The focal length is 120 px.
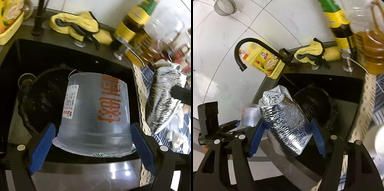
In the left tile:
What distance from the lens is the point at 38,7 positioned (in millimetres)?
209

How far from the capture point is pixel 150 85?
40.8cm

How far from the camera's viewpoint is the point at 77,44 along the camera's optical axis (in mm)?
337

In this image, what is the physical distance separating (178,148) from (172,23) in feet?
1.46

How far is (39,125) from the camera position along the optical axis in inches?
10.75

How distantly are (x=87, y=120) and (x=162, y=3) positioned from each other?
44.4 cm

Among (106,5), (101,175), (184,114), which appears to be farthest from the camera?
(184,114)

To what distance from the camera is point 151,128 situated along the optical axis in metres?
0.16

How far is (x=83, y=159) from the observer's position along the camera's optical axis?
234 mm

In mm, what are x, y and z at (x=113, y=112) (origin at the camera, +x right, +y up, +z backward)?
(14, -13, -92)

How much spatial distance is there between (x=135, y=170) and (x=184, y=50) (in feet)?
1.48

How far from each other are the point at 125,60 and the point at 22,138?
0.45 meters

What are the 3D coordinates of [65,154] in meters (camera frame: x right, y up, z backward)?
(-0.069, -0.138, -0.245)

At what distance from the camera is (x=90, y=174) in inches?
8.28

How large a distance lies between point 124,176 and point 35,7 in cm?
58.4

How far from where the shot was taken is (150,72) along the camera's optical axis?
1.459 ft

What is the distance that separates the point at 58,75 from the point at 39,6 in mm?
220

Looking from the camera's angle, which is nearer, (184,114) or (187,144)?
(187,144)

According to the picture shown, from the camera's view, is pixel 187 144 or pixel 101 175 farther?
pixel 187 144

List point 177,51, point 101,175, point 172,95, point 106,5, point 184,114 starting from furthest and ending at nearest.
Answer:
point 184,114
point 177,51
point 106,5
point 101,175
point 172,95

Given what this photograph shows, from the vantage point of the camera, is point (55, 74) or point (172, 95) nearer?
point (172, 95)

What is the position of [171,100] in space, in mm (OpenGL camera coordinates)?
(109, -8, -143)

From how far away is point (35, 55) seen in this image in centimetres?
32.7
